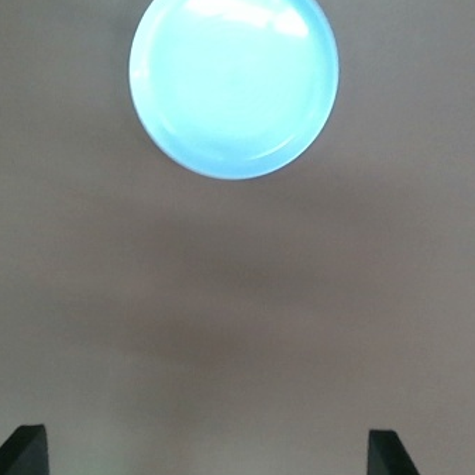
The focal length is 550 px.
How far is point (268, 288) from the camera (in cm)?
57.4
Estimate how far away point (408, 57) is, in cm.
49.7
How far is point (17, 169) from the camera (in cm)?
52.9
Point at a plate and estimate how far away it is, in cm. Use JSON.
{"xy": [234, 59], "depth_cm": 49.4}
